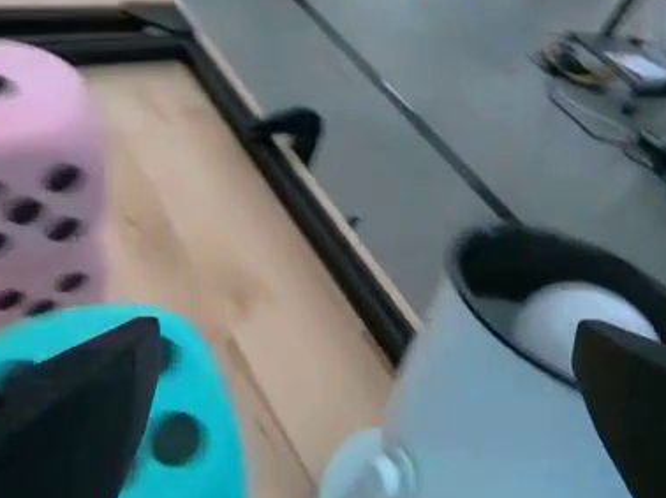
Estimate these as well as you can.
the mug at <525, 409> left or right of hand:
Right.
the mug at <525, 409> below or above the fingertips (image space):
Below.
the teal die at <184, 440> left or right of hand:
Left.
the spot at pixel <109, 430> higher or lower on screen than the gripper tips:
Lower.
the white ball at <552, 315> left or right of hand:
Right.
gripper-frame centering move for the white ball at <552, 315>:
Right by 8.0 cm and down by 4.7 cm.
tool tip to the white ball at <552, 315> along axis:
10.1 cm.
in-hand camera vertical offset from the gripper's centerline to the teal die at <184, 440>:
Down by 5.6 cm.
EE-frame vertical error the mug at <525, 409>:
Down by 5.8 cm.
